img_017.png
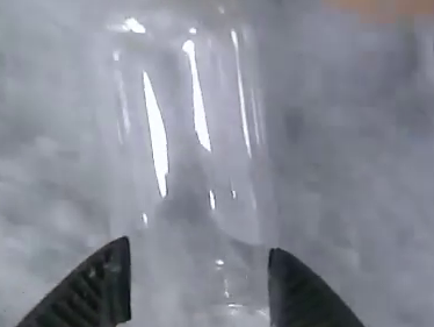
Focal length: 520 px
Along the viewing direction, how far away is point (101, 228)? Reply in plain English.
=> From where the picture was taken, point (101, 228) is about 14.8 cm away.
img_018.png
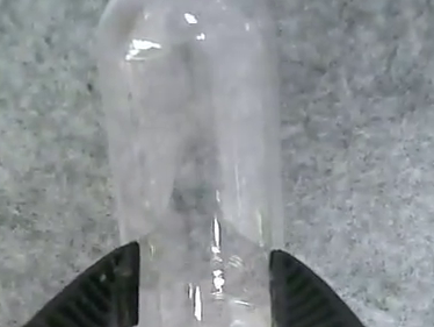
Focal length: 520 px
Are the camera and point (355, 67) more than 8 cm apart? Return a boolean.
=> True
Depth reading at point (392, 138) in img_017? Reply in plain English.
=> The camera is separated from point (392, 138) in img_017 by 14.7 cm.
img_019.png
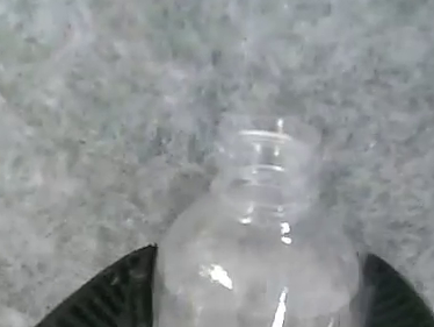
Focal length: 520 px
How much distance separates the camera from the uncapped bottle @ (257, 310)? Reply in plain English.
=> The uncapped bottle @ (257, 310) appears at a camera distance of 12.0 cm.
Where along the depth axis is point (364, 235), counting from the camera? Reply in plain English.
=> Point (364, 235) appears at a camera distance of 12.4 cm.
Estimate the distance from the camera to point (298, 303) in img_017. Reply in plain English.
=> Point (298, 303) in img_017 appears at a camera distance of 11.0 cm.
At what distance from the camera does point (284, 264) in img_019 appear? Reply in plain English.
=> The estimated depth of point (284, 264) in img_019 from the camera is 11.8 cm.
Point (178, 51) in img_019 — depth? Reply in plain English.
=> From the lens, point (178, 51) in img_019 is about 11.0 cm away.
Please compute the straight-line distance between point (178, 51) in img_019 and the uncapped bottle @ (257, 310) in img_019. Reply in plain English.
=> Measured in 3D, the distance from point (178, 51) in img_019 to the uncapped bottle @ (257, 310) in img_019 is 6.1 cm.
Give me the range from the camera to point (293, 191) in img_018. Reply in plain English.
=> Seen from the camera, point (293, 191) in img_018 lies at a depth of 14.5 cm.
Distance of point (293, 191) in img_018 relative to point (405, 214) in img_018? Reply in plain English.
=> A string stretched from point (405, 214) in img_018 to point (293, 191) in img_018 would measure 3.4 cm.
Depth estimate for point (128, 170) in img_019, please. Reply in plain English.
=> The photo places point (128, 170) in img_019 at a depth of 12.0 cm.
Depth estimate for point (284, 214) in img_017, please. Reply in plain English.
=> The estimated depth of point (284, 214) in img_017 from the camera is 14.9 cm.
